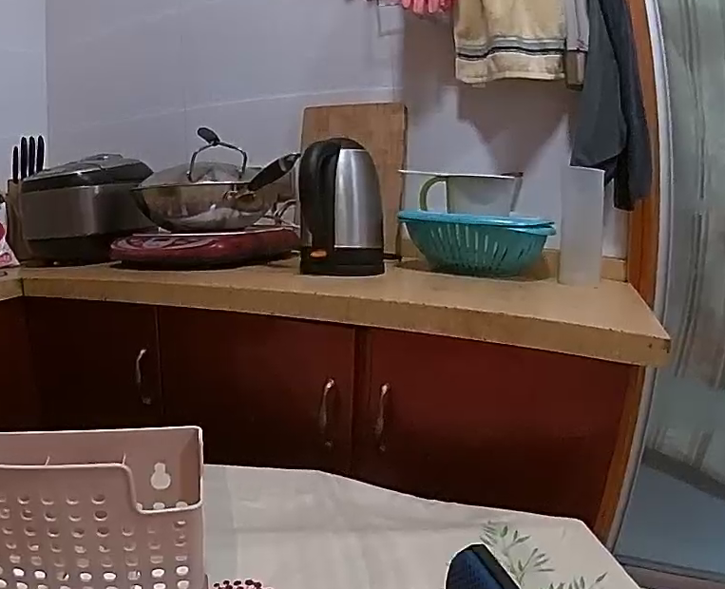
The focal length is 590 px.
Tell me the distance from the camera to the spot at pixel (684, 373).
Approximately 136.0 cm
How far away from the viewer does the spot at pixel (537, 123) sit?
Approximately 120.0 cm
How far from the camera would you say the spot at pixel (520, 147) is?
Approximately 122.0 cm
Range to the spot at pixel (477, 493)?
Approximately 77.2 cm
Does the gap between the lens and the spot at pixel (607, 117) exceed 68 cm?
Yes
